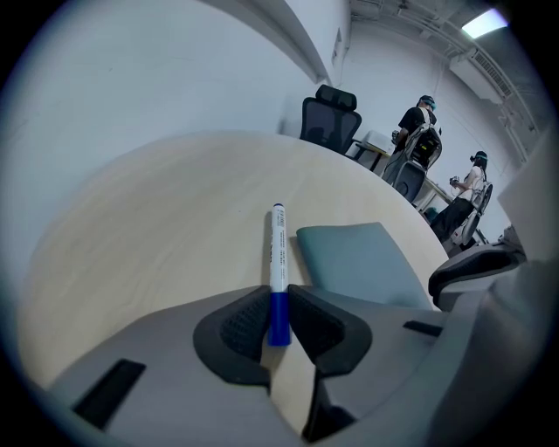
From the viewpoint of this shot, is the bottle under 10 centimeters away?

not visible

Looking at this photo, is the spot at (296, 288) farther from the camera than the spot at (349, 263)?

no

